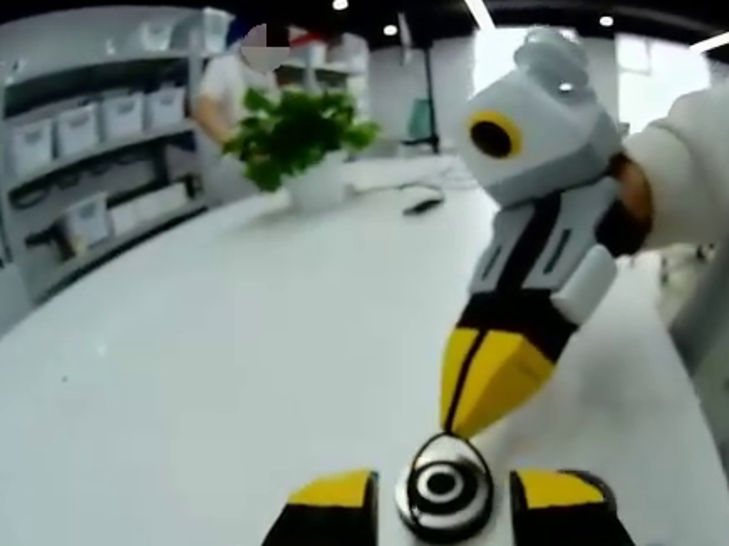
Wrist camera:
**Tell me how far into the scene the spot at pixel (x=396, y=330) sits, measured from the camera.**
Estimated at 11.4 inches.

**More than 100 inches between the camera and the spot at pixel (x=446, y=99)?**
yes

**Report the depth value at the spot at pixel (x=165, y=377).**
11.0 inches from the camera.

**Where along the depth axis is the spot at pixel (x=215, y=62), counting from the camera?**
About 49.9 inches from the camera.

